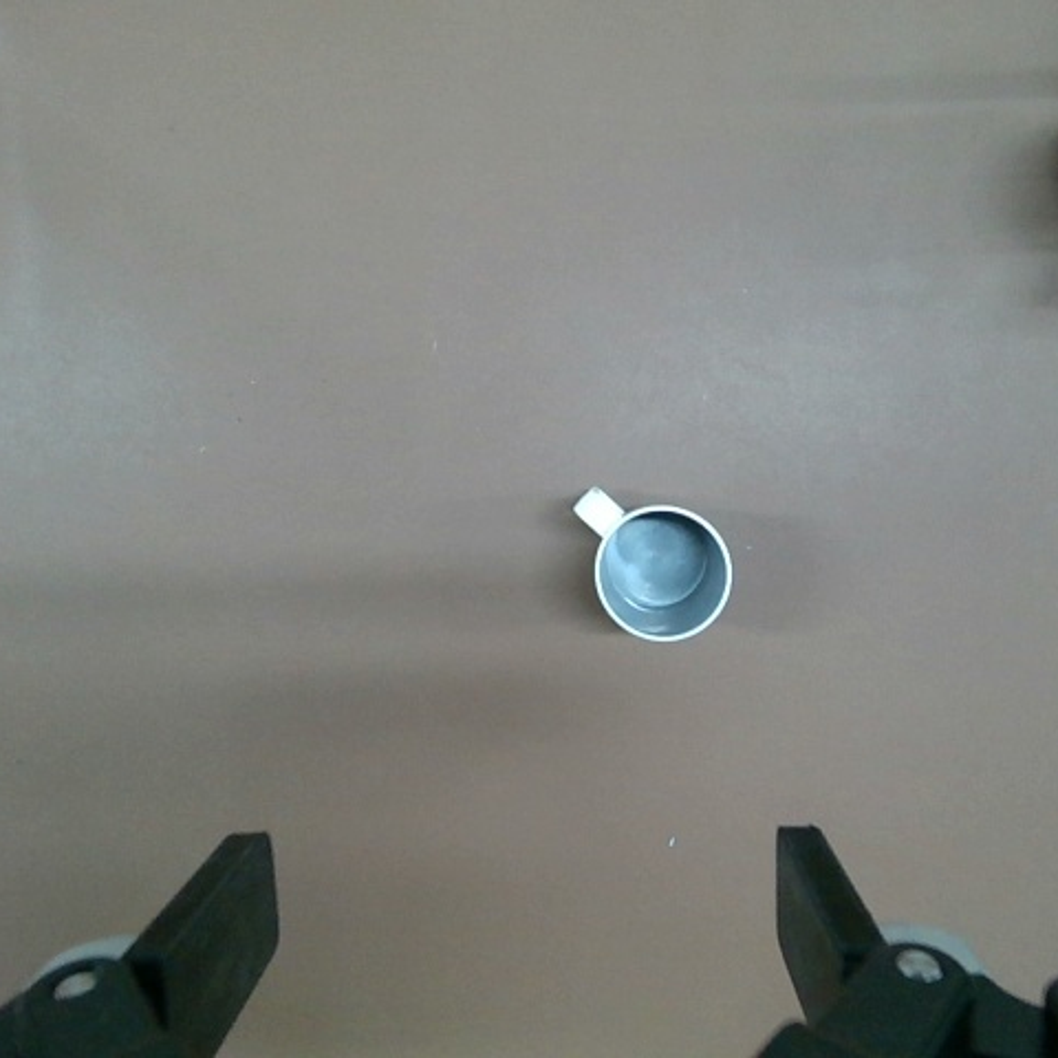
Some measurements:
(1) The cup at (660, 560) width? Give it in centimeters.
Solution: 8.6
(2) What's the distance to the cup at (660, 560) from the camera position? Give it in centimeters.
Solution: 58.1
